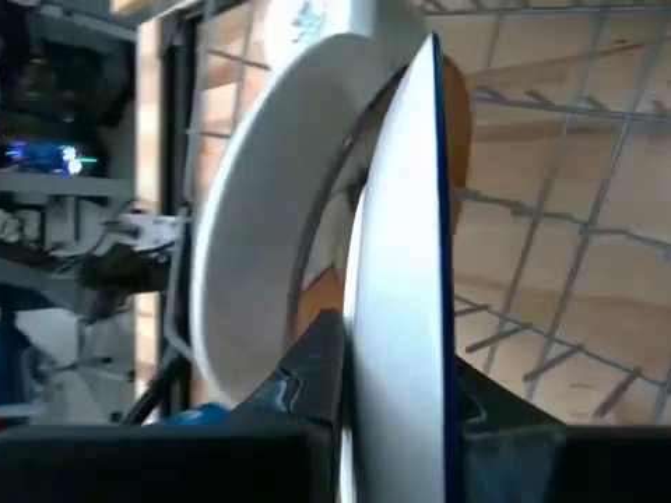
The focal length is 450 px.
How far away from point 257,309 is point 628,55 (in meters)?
0.29

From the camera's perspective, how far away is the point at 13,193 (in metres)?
1.92

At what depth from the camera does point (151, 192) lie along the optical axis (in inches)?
28.84

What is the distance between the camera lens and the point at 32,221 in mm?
2301

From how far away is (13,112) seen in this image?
7.410 ft

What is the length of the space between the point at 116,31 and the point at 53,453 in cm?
263.2

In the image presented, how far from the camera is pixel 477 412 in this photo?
0.06 meters

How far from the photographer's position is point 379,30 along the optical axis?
0.28 meters

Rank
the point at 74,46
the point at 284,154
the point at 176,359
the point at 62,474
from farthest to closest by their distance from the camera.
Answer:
the point at 74,46
the point at 176,359
the point at 284,154
the point at 62,474

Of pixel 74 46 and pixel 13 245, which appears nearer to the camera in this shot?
pixel 13 245

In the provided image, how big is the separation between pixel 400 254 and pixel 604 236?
301 mm

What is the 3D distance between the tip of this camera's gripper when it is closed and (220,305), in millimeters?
106

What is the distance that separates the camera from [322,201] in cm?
20.9

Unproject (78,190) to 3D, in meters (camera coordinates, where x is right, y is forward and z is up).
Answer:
(-1.175, 2.038, 0.279)

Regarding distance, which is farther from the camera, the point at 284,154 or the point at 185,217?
the point at 185,217

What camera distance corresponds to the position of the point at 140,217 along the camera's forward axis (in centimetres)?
72.6

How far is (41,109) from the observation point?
2.29 meters

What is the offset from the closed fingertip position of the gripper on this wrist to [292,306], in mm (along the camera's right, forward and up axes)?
(-26, 96, -7)

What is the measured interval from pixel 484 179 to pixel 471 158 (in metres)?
0.02

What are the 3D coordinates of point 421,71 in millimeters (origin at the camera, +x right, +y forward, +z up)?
(16, 86, 34)

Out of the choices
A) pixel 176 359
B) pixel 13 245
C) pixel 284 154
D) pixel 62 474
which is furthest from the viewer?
pixel 176 359

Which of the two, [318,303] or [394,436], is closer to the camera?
[394,436]

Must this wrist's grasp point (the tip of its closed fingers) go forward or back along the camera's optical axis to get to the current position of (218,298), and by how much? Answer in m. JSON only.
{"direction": "forward", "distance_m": 0.088}

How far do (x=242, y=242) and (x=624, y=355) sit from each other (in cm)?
27.5

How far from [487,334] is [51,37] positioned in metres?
2.53

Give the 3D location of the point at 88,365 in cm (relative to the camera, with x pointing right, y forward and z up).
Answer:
(-137.5, 248.5, -63.4)

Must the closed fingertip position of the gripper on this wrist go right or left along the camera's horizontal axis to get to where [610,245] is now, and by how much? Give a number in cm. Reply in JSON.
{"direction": "right", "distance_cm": 18.1}
